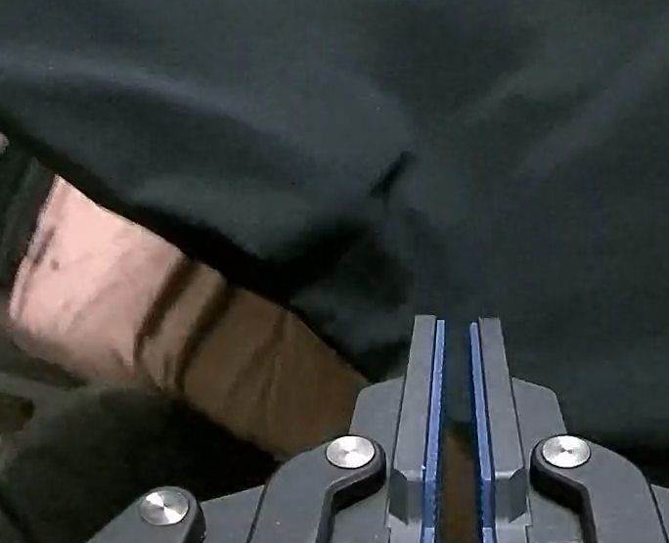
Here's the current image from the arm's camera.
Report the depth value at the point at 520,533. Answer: Approximately 72 millimeters.
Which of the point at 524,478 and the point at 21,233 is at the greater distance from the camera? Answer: The point at 21,233 sits farther back.
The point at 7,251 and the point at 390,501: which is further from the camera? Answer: The point at 7,251 lies farther out.
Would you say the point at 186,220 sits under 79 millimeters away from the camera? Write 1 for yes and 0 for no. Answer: 0
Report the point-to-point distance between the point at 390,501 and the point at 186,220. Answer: I get 102 millimeters.
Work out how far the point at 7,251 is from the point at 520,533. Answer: Somewhere around 567 millimeters.
